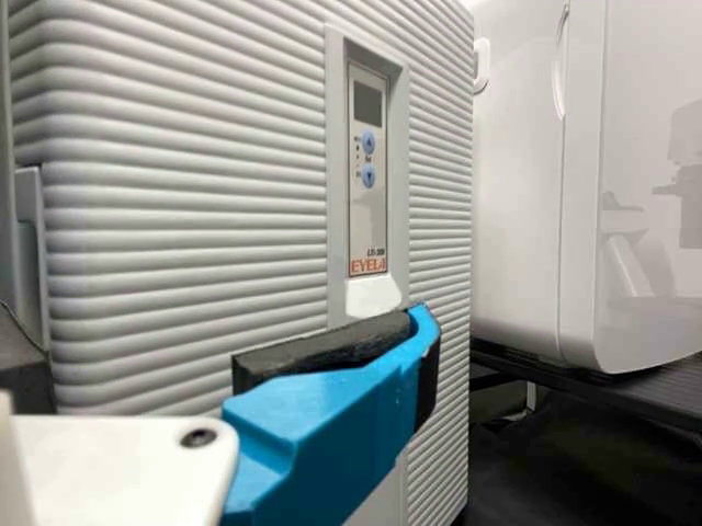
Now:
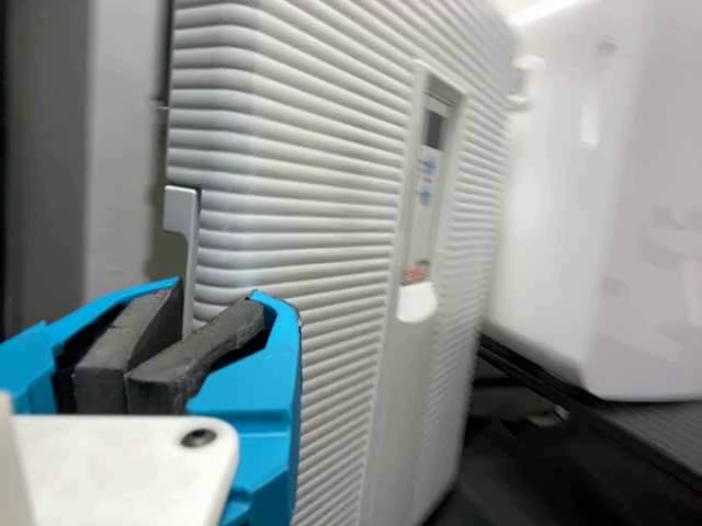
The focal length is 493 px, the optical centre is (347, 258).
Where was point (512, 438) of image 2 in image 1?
[499, 440]
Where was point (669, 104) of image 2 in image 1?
[630, 68]
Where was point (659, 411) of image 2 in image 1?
[664, 380]
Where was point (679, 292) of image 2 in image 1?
[661, 255]
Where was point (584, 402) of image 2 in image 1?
[590, 382]
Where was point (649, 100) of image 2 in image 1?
[614, 64]
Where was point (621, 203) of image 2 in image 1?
[603, 170]
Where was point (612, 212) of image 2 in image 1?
[596, 180]
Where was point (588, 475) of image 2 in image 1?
[582, 462]
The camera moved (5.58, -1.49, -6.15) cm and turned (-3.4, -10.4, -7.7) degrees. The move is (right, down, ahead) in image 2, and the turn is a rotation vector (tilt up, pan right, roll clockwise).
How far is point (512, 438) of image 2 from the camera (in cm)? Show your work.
Same point in image 1: (499, 440)
Lens distortion: small
With the camera's turn undone = (499, 440) rotated by (3.4, 10.4, 7.7) degrees = (573, 445)
Shift in x = 573 - 512 = 61 px
Pixels from centre = 573 - 347 = 226 px
Depth = (focal length * move right - pixels from centre * move ahead) / shift = (493 * 5.58 - 226 * (-6.15)) / 61 = (2750.94 - (-1389.9)) / 61 = 4140.84 / 61 = 67.9 cm
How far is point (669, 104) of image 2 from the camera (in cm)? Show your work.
Same point in image 1: (630, 68)
Lens distortion: small
With the camera's turn undone = (630, 68) rotated by (3.4, 10.4, 7.7) degrees = (805, 57)
Shift in x = 805 - 669 = 136 px
Pixels from centre = 805 - 347 = 458 px
Depth = (focal length * move right - pixels from centre * move ahead) / shift = (493 * 5.58 - 458 * (-6.15)) / 136 = (2750.94 - (-2816.7)) / 136 = 5567.64 / 136 = 40.9 cm
